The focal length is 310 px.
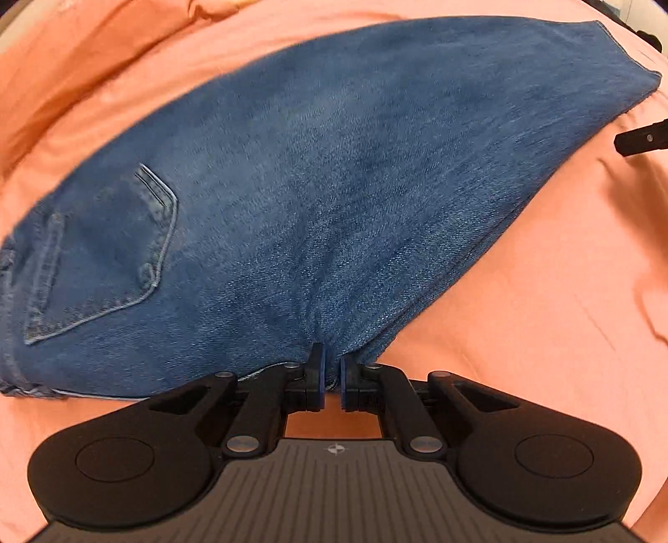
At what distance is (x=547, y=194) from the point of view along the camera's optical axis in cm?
17.2

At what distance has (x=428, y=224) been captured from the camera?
0.15 meters

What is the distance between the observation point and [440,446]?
60 mm

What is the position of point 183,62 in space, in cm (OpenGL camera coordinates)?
(-25.5, 36.2, -37.3)

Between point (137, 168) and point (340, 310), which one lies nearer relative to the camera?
point (340, 310)

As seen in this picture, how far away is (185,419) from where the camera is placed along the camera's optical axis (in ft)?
0.22

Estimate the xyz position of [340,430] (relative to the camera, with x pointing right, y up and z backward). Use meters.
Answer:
(0.002, -0.072, -0.139)

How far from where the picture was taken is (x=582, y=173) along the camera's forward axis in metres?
0.17

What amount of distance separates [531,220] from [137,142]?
12.03 inches

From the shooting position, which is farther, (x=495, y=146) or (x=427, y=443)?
(x=495, y=146)

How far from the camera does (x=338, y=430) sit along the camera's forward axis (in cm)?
13.9

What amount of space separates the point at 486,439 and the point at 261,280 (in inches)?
5.02

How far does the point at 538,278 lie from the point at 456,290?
0.05 meters

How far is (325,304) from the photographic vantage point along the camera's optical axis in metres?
0.15

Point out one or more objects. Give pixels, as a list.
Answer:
- back pocket (104,259)

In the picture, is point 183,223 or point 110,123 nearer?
point 183,223

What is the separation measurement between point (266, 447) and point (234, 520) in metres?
0.02

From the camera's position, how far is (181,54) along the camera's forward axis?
39.4 cm
